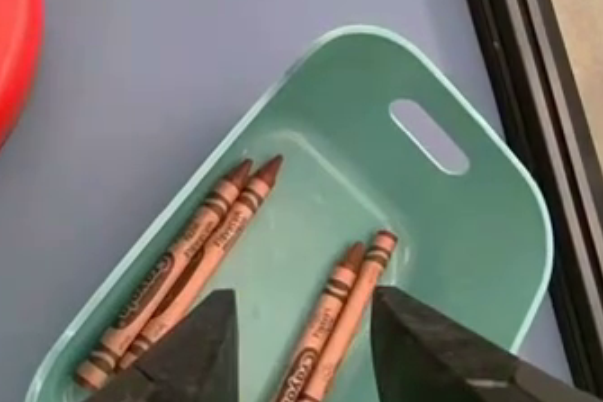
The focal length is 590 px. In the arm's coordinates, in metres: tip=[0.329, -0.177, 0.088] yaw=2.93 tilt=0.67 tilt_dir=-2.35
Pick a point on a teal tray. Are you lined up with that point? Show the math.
Teal tray: pixel (364, 182)
Spot straight below the gripper: (171, 328)
Gap right in the picture ~ 0.071 m
Gap up in the picture ~ 0.055 m
Picture right, in the arm's axes = (cos(yaw), sin(yaw)) = (cos(2.93), sin(2.93)) = (-0.978, 0.210)
Picture up, in the arm's axes = (-sin(yaw), cos(yaw)) = (-0.210, -0.978)
Move = gap right * picture right + gap up * picture up = 0.071 * (-0.978, 0.210) + 0.055 * (-0.210, -0.978) = (-0.081, -0.039) m
Goal = tip + move = (0.329, -0.177) + (-0.081, -0.039) = (0.248, -0.216) m
Length of the move = sqrt((-0.081)**2 + (-0.039)**2) = 0.090 m
Lined up (within 0.02 m)? 0.090 >= 0.02, so no
